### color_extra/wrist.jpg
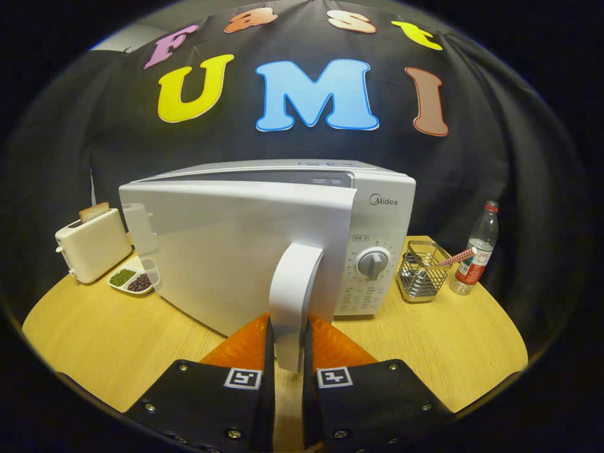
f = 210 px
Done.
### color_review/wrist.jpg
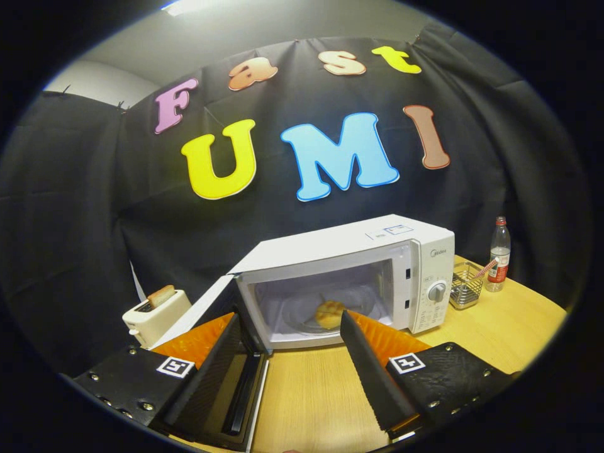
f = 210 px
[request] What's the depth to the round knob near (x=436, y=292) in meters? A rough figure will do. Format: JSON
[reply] {"answer_m": 0.29}
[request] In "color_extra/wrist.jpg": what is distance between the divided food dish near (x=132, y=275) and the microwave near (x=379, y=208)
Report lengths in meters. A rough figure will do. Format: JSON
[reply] {"answer_m": 0.53}
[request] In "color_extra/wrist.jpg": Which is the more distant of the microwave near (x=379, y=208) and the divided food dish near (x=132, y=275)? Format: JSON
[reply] {"answer": "divided food dish"}
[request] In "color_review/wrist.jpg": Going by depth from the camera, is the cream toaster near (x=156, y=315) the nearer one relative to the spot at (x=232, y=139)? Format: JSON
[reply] {"answer": true}
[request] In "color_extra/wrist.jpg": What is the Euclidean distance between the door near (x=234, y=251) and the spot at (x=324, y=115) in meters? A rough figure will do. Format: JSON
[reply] {"answer_m": 0.54}
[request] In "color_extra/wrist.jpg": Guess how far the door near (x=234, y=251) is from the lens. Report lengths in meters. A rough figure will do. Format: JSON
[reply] {"answer_m": 0.14}
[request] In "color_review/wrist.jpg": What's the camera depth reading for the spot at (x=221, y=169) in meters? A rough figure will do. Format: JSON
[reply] {"answer_m": 0.69}
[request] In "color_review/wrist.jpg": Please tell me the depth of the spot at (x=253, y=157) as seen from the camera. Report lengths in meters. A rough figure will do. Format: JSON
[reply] {"answer_m": 0.68}
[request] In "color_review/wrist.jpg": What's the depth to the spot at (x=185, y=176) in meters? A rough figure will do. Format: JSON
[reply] {"answer_m": 0.69}
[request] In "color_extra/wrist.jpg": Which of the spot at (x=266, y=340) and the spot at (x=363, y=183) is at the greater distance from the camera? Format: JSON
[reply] {"answer": "spot at (x=363, y=183)"}
